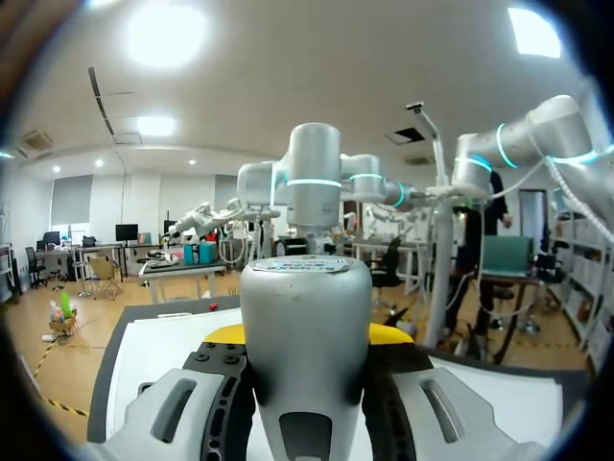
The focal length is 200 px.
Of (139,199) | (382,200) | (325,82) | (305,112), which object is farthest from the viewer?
(139,199)

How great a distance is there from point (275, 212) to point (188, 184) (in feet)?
11.349

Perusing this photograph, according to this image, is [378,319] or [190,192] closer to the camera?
[378,319]

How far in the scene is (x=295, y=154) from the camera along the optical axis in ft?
1.104

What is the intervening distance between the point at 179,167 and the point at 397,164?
5.190 m

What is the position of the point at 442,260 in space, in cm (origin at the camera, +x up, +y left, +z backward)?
(-11.9, -67.7, -89.4)

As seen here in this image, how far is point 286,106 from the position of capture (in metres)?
2.293

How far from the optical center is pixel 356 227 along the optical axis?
580.9 cm

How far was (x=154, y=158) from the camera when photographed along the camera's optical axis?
118.91 inches

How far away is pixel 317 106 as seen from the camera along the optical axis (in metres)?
2.299

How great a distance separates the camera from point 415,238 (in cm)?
403.9

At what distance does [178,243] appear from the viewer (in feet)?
14.065

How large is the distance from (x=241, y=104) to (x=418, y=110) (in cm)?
235.4

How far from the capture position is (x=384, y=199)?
0.775 metres

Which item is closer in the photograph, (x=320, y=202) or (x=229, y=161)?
(x=320, y=202)

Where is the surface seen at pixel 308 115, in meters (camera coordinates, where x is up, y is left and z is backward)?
(1.767, 0.053, -2.565)

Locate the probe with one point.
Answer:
(305, 327)

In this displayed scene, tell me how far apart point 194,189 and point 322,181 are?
5.067 metres
